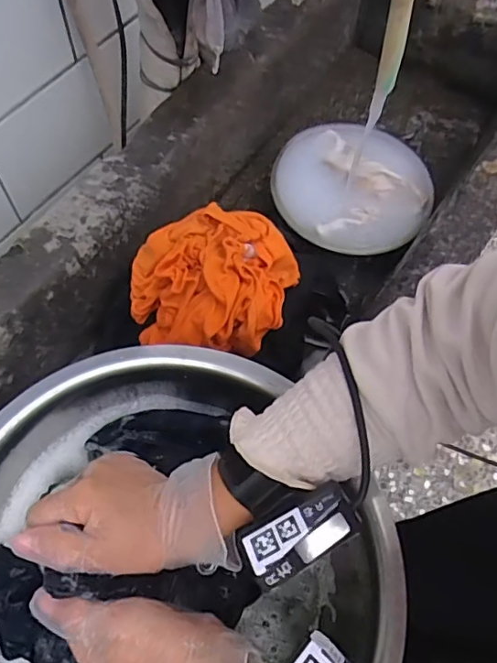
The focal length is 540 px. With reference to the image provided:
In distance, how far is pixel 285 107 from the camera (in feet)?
3.119

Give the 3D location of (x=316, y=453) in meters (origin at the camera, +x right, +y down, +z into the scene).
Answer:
(0.040, 0.075, 0.334)

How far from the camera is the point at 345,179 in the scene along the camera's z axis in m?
0.857

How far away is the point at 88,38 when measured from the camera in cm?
75.4

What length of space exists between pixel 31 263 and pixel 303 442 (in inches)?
18.50

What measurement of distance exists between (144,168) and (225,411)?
14.91 inches

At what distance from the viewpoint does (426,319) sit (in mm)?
310

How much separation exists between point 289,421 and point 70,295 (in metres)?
0.455

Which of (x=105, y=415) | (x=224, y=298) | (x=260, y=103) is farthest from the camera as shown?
(x=260, y=103)

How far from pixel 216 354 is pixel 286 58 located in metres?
0.608

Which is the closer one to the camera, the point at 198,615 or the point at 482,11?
the point at 198,615

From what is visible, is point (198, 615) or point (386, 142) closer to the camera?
point (198, 615)

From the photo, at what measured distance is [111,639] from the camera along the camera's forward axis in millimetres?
314

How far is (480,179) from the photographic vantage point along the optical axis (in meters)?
0.786

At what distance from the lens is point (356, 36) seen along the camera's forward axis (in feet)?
3.359

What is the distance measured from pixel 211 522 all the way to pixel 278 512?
0.045 meters

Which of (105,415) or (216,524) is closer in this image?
(216,524)

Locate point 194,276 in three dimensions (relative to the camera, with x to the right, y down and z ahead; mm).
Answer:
(-63, -61, 608)

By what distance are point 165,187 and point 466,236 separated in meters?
0.414

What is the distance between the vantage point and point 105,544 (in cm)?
33.3

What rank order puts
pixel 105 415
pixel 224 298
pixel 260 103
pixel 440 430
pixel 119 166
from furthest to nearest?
pixel 260 103 > pixel 119 166 > pixel 224 298 > pixel 105 415 > pixel 440 430

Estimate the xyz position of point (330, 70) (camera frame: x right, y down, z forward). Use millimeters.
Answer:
(148, -481, 1010)

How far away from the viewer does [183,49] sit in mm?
761
